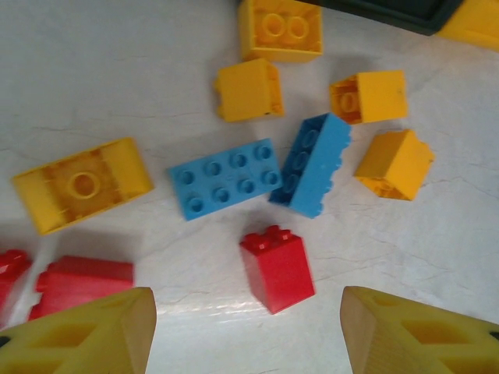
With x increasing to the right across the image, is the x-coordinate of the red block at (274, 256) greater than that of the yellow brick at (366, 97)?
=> no
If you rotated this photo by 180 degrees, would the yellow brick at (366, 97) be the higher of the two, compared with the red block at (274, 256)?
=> no
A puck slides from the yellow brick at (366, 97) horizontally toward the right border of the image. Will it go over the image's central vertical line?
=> no
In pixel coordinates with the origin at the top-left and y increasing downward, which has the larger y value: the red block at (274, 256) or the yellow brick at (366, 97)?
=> the red block
